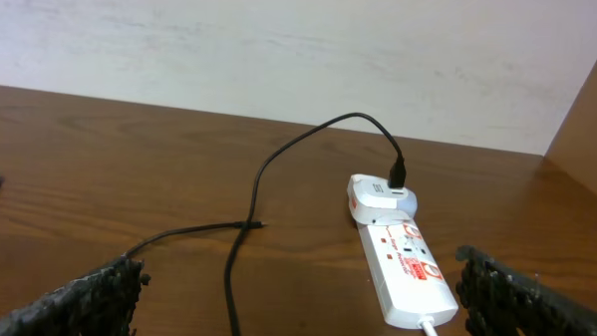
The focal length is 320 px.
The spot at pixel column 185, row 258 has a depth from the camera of 30.1 cm.
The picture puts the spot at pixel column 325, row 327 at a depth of 26.1 cm.
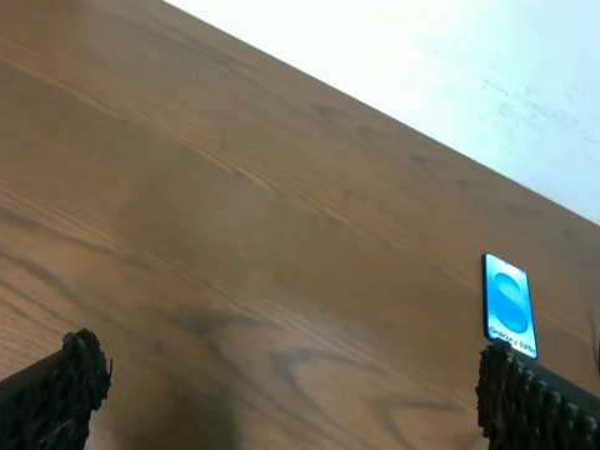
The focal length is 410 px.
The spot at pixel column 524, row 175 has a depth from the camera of 81.6 cm.
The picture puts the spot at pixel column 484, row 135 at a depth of 77.8 cm.
